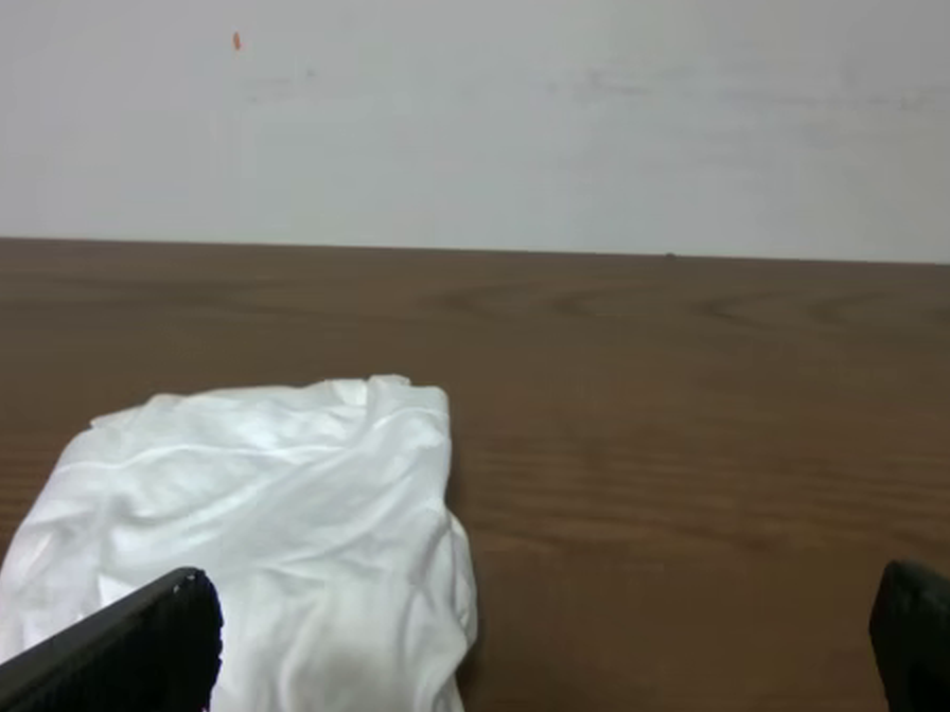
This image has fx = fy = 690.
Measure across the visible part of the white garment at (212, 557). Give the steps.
Real span ≈ 16.5 cm
Endpoints: (7, 557), (467, 557)
Span in the image = 467 - 7 = 460 px
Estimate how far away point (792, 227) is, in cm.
61.7
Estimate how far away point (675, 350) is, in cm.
48.3
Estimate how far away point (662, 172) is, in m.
0.589
